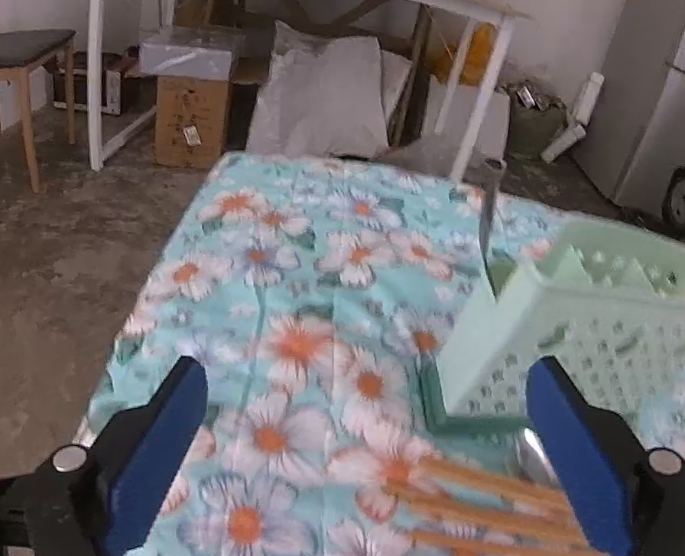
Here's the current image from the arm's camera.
Seen from the camera, the spot at pixel (594, 323) lies at a depth of 216mm.
Comparing the spot at pixel (570, 50) with the spot at pixel (168, 233), the nearer to the camera is the spot at pixel (168, 233).
Looking through the camera, the spot at pixel (278, 470) is about 234mm away.
Relative to the spot at pixel (572, 547), the spot at pixel (587, 124) is further back by 1882mm.
